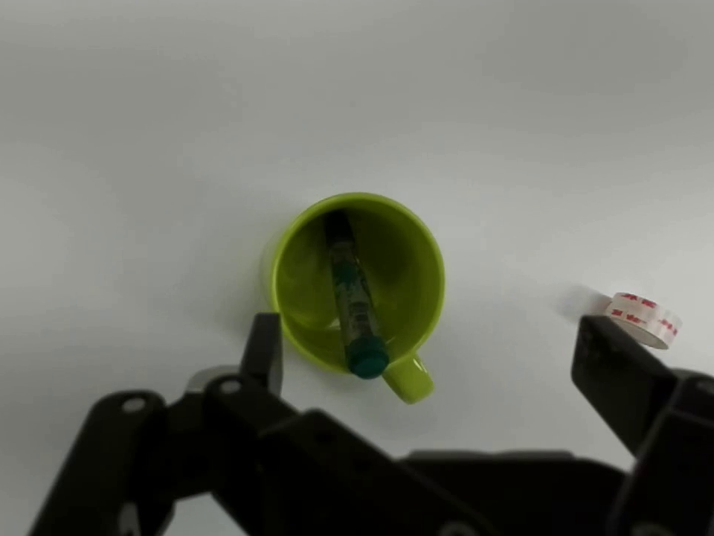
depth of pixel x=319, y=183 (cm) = 34
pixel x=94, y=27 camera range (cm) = 31
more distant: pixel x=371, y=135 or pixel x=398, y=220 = pixel x=371, y=135
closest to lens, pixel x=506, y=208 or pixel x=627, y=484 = pixel x=627, y=484
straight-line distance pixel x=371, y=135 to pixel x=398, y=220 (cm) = 10
